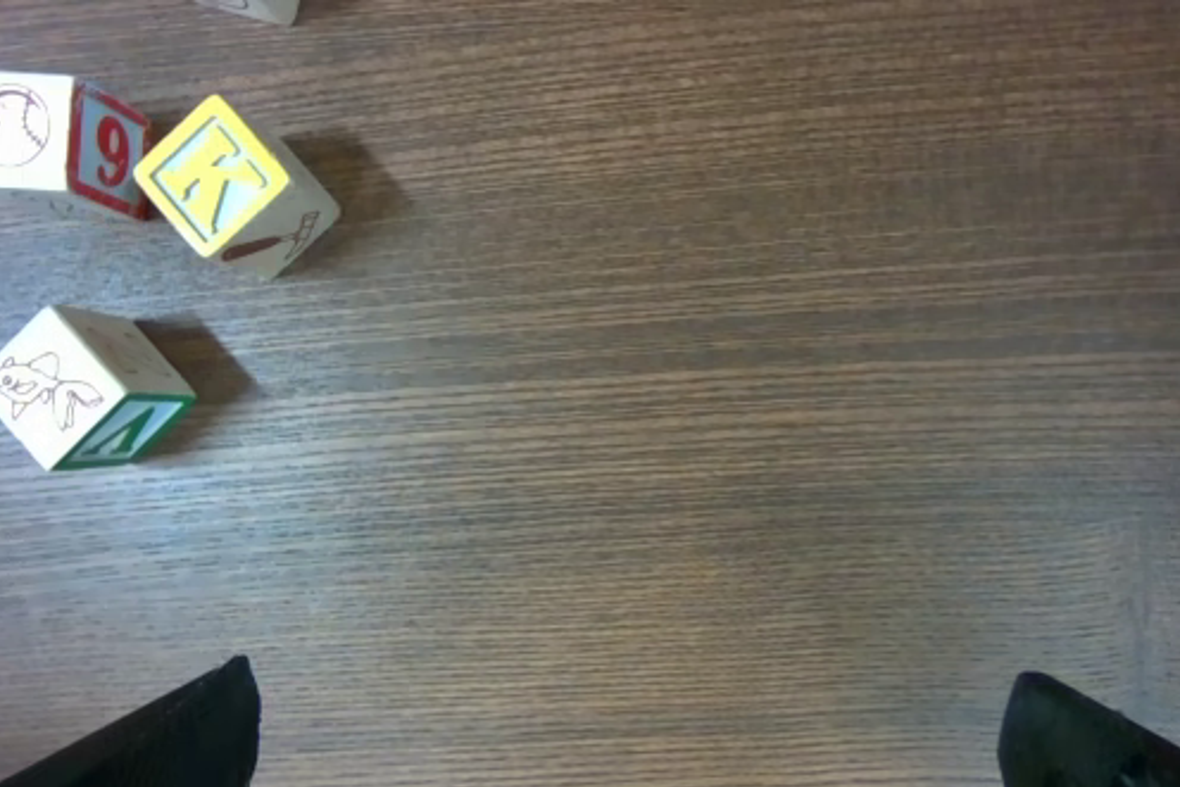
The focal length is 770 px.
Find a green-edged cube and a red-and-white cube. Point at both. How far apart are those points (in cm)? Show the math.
Green-edged cube: pixel (86, 386), depth ≈ 18.9 cm
Red-and-white cube: pixel (44, 134), depth ≈ 19.0 cm
Difference in the image plane ≈ 6.4 cm
Depth difference = 19.0 - 18.9 = 0.1 cm
Total distance = sqrt(difference in the image plane^2 + depth difference^2) = sqrt(6.4^2 + 0.1^2) = 6.4 cm
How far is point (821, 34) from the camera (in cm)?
21.0
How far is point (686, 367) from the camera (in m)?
0.212
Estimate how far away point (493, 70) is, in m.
0.215
